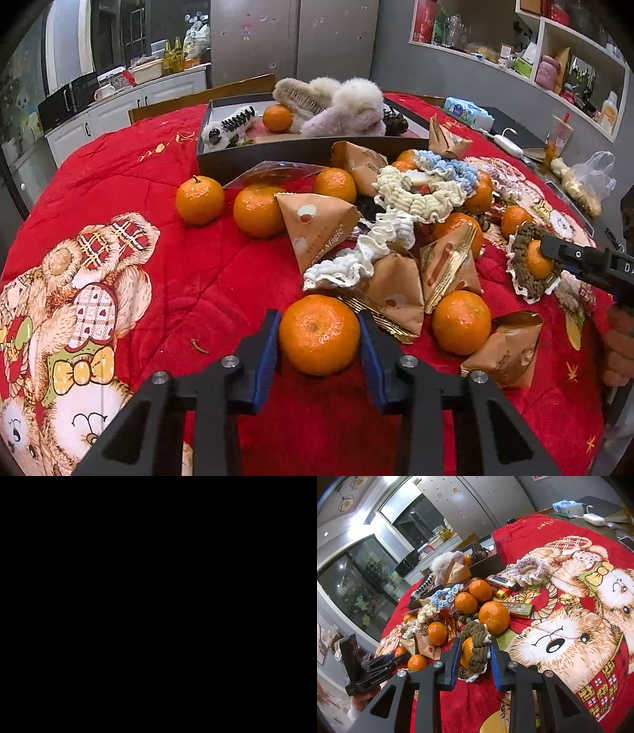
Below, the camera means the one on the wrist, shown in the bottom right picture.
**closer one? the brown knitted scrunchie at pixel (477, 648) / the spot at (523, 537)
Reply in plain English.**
Measured from the camera, the closer of the brown knitted scrunchie at pixel (477, 648) and the spot at (523, 537) is the brown knitted scrunchie at pixel (477, 648).

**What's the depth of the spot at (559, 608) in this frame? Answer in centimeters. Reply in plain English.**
The distance between the lens and the spot at (559, 608) is 11.8 centimeters.

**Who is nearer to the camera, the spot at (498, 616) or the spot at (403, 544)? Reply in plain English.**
Between the spot at (498, 616) and the spot at (403, 544), the one more in the foreground is the spot at (498, 616).

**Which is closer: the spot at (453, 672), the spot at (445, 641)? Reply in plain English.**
Between the spot at (445, 641) and the spot at (453, 672), the nearer to the camera turns out to be the spot at (453, 672).

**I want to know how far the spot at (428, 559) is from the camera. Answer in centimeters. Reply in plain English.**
The z-distance from the camera to the spot at (428, 559) is 174.4 centimeters.

